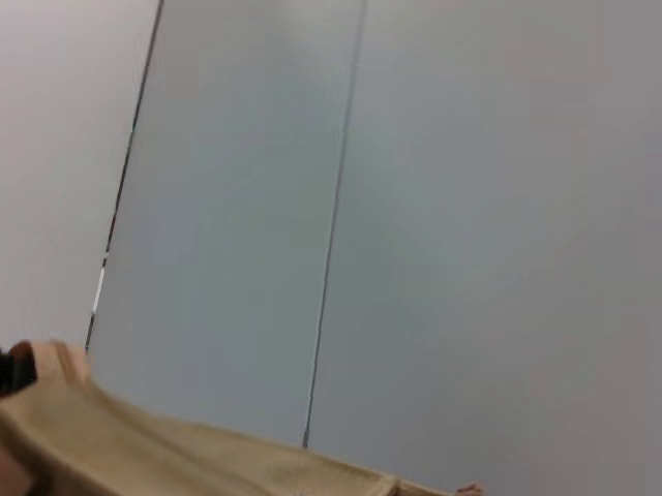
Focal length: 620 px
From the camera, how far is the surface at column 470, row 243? Around 53.7 cm.
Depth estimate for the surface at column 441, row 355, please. Around 52.9 cm.
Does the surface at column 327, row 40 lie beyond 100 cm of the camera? No.
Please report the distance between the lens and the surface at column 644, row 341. Around 44.1 cm.
